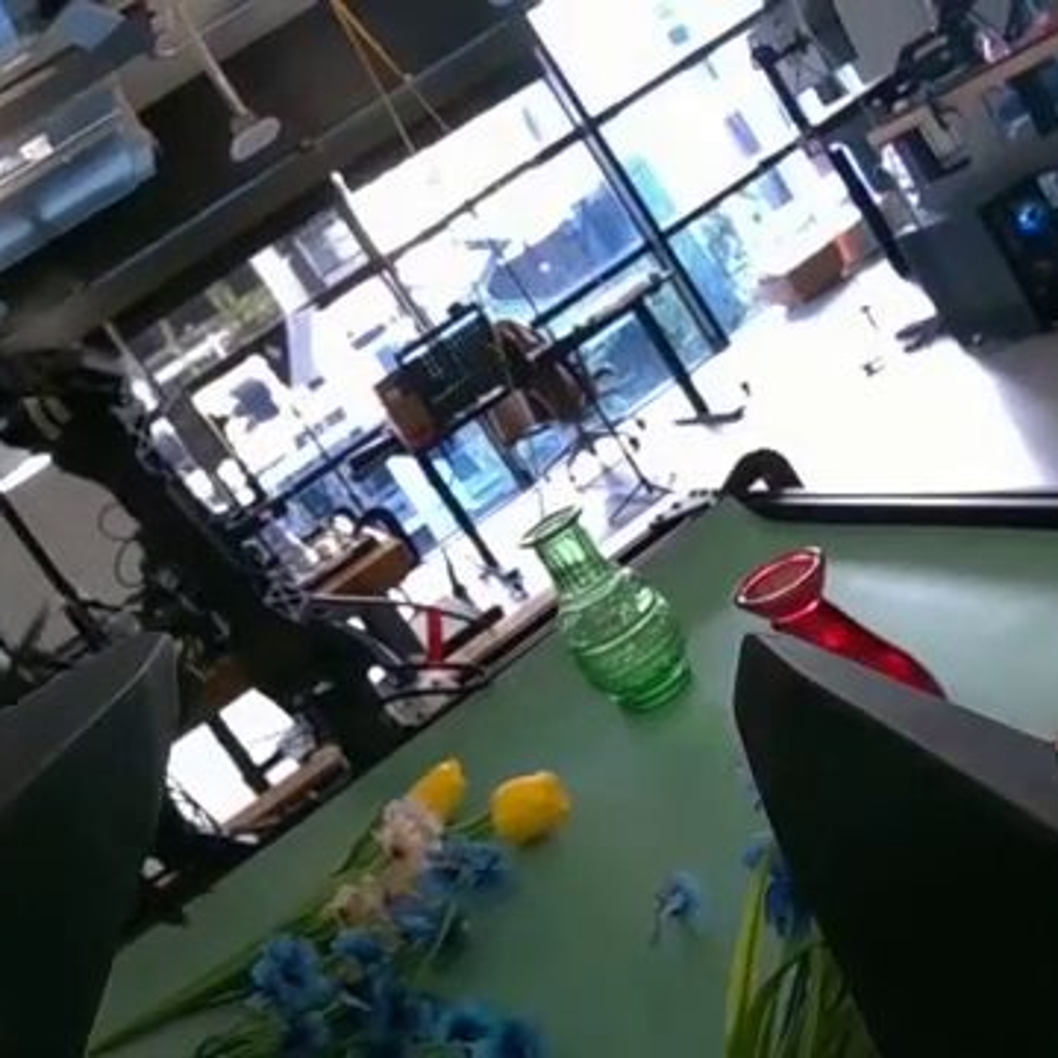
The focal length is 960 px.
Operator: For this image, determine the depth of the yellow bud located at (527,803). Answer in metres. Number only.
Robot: 0.548
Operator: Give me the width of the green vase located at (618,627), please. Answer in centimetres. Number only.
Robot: 6.4
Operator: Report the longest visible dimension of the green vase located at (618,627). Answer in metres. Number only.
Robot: 0.137
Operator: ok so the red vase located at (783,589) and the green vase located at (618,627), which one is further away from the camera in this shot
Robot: green vase
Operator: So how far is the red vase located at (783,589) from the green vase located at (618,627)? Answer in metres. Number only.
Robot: 0.198
